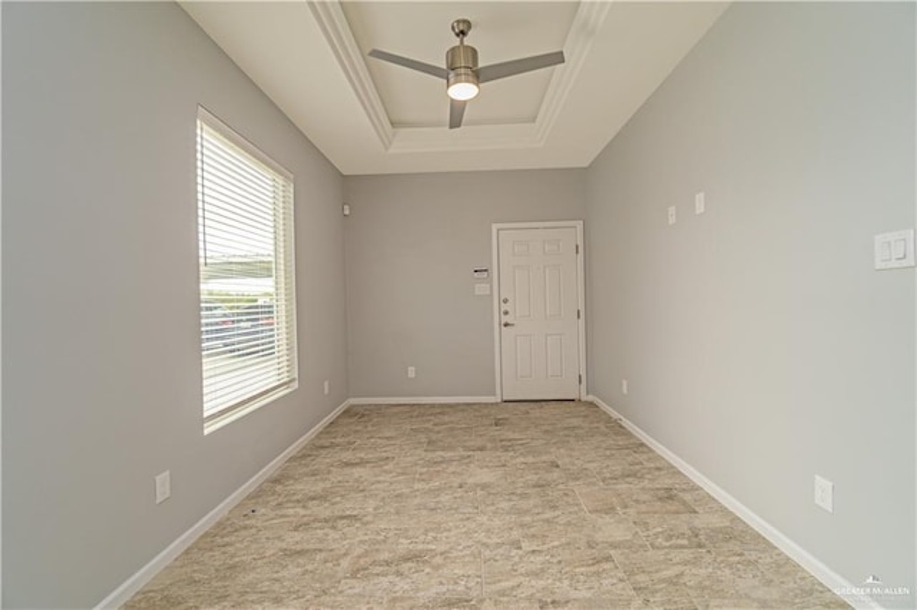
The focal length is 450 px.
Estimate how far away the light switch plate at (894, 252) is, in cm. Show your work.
Edge pixels: (894, 231), (894, 268)
Physical size ≈ 12.3 cm
Size in pixels = 268 − 231 = 37 px
Distance from the camera = focal length × physical size / size in pixels = 450 × 12.3 / 37 = 149.6 cm
